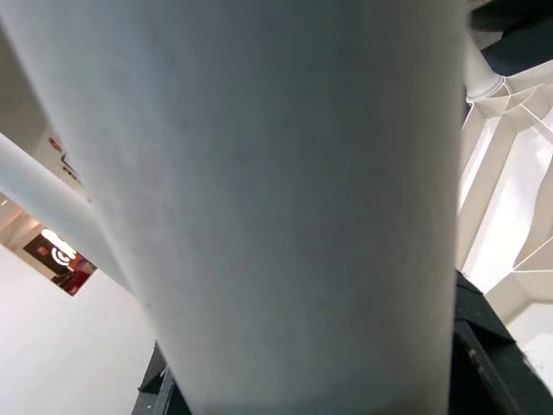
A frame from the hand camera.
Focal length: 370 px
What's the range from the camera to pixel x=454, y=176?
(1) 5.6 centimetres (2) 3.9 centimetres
(1) 5.6 centimetres

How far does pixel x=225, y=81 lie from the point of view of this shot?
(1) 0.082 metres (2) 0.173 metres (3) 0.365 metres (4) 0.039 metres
(4) 0.039 metres

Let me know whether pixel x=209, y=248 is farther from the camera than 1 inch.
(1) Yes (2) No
(1) Yes

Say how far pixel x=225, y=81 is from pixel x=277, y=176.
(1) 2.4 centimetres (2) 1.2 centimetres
(2) 1.2 centimetres

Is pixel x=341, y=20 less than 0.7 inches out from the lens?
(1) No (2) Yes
(1) No

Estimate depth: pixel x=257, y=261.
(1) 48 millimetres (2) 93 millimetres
(1) 48 millimetres

